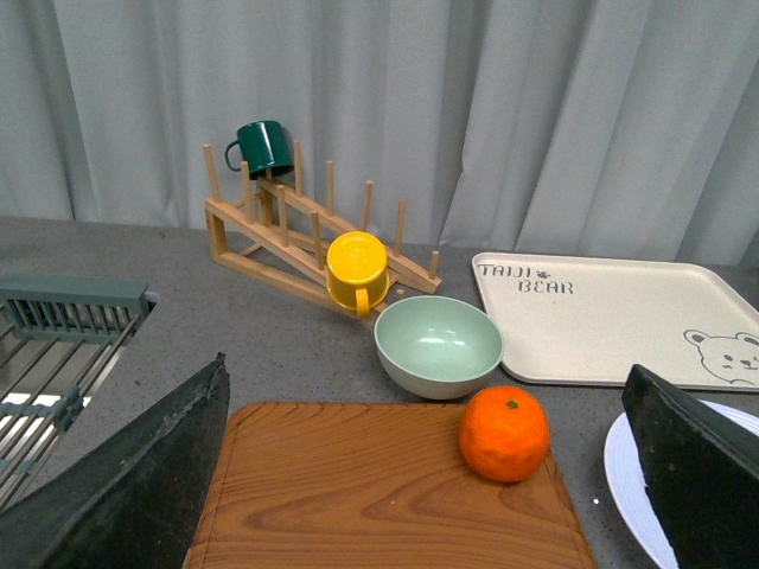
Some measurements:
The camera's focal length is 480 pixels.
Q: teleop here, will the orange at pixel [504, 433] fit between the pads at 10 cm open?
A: yes
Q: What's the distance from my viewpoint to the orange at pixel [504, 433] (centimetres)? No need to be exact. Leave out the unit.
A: 37
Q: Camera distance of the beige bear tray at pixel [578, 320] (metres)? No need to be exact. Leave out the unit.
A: 0.64
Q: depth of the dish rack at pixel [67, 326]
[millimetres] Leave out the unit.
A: 634
